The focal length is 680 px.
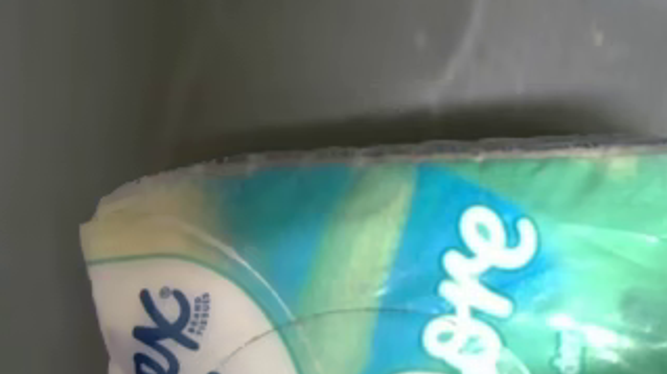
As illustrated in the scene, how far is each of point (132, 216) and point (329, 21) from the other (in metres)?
0.043

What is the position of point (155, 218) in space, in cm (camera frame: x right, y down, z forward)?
(-1.6, 0.3, 6.5)

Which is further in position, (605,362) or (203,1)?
(203,1)

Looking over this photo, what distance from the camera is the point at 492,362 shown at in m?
0.060

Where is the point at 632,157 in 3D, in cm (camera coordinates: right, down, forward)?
(2.7, -0.3, 5.9)

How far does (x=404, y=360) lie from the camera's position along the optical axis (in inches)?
2.42

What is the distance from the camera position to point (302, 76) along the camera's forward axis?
0.096 m

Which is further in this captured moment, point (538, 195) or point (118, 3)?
point (118, 3)

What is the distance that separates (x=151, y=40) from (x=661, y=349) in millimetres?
75

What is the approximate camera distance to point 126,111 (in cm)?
9.9

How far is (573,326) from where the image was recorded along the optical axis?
0.195 ft

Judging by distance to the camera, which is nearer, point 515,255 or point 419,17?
point 515,255

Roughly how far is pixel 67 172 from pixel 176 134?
0.053ft

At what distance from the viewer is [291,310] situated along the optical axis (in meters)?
0.063

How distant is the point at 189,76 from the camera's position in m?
0.098

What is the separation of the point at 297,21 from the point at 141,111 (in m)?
0.025

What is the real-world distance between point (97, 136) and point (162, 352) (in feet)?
0.145

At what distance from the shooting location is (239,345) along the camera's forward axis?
0.064m

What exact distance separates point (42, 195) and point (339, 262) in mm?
57

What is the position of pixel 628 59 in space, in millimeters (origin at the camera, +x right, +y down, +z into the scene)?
(41, -18, 91)

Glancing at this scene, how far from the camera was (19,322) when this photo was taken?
10.3 centimetres
